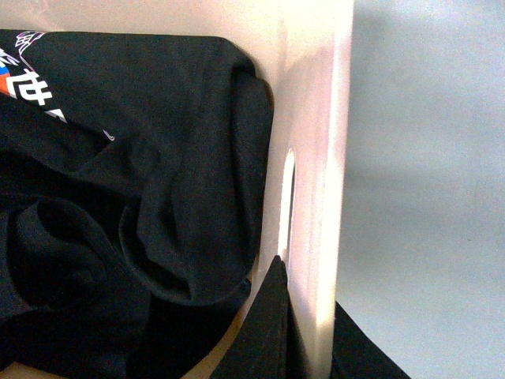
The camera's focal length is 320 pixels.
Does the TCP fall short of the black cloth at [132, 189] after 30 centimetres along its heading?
No
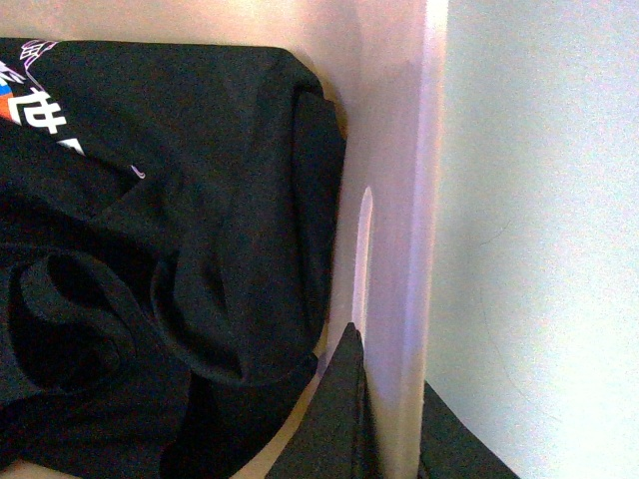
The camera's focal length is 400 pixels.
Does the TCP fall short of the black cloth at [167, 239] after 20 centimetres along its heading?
No
